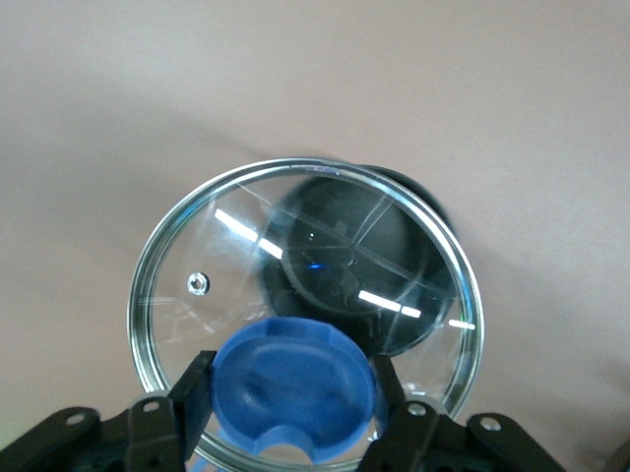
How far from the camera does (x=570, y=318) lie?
15.38 inches

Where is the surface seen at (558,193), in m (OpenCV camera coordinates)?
(0.235, -0.046, 0.370)

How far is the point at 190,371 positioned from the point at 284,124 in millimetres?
289

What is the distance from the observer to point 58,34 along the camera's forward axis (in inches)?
14.78

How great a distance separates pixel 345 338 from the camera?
5.44 inches

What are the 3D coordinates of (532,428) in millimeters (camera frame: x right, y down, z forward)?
(235, 207, 416)

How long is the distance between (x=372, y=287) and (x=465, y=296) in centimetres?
7.7

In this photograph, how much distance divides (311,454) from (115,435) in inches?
2.62

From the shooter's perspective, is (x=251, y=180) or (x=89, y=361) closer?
(x=251, y=180)

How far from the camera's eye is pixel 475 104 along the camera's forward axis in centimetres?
36.1

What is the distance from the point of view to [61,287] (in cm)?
42.8

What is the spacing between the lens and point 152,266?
18.5 centimetres

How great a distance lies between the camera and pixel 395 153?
0.374m

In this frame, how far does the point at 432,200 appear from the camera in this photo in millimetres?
372

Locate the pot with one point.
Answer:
(418,192)

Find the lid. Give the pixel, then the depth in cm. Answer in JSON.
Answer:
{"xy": [295, 246], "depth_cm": 24.8}

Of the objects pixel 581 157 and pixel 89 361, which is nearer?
pixel 581 157

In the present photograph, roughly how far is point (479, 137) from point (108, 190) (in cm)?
38.2

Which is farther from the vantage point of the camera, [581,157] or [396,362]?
[581,157]
